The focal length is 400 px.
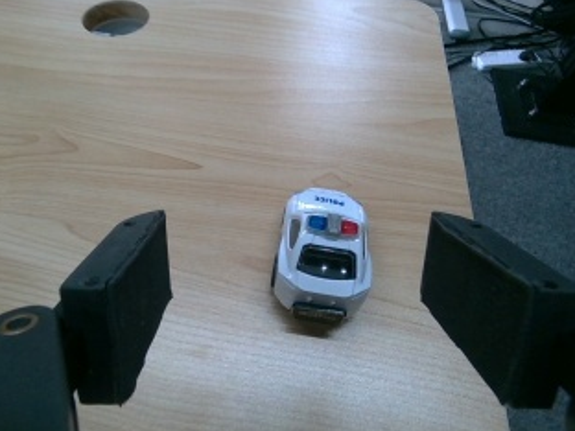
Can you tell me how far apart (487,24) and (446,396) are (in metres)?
1.700

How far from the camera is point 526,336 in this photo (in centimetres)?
7.1

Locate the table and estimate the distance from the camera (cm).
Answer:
(100, 133), 23.0 cm

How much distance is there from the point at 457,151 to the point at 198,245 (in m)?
0.166

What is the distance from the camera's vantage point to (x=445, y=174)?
239 mm

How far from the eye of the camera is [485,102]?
1.278m

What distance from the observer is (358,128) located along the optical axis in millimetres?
253

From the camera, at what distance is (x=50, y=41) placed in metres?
0.273

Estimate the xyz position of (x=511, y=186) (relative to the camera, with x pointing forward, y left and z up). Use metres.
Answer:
(1.097, -0.591, 0.076)

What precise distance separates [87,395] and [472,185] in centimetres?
115.3

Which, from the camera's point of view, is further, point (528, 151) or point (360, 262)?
point (528, 151)

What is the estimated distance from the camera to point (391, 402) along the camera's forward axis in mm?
165

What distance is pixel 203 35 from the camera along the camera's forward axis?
0.961ft

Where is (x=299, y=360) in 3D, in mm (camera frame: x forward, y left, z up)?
(170, -5, -61)

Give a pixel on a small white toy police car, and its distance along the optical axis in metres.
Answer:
(323, 255), 0.166 metres

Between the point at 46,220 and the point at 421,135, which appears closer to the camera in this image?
the point at 46,220

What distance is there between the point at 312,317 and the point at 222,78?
0.176 metres

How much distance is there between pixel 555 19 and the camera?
1418 mm

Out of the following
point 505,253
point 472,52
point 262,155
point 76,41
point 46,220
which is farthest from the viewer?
point 472,52
